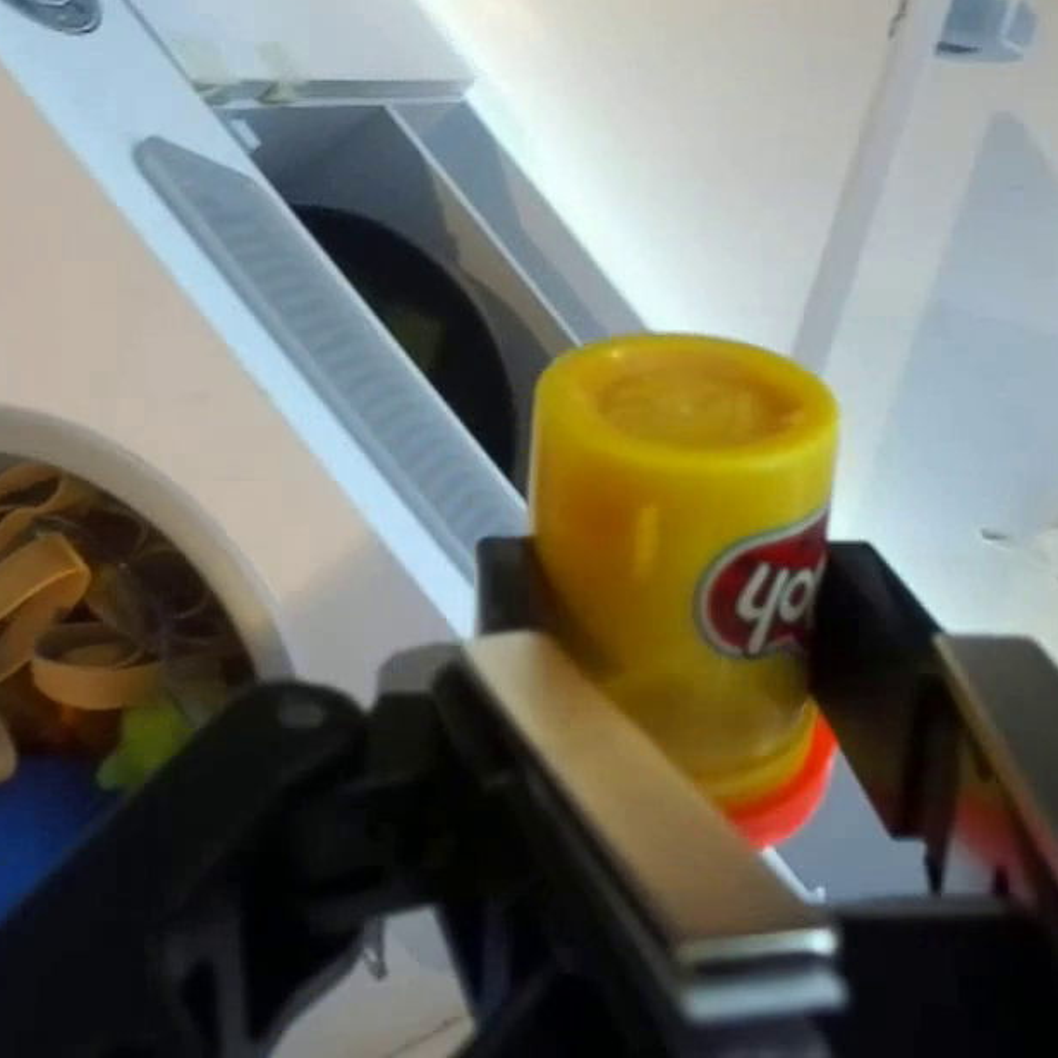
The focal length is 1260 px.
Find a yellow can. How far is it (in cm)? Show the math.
Pixel: (687, 419)
Edges: (537, 560), (818, 582)
Span in the image = √((818 − 537)² + (582 − 560)²) = 282 px
Real span ≈ 3.3 cm
Distance = focal length × real span / span in the image = 1260 × 3.3 / 282 = 14.7 cm
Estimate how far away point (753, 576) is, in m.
0.142
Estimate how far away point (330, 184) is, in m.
0.508
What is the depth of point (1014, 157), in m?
0.624
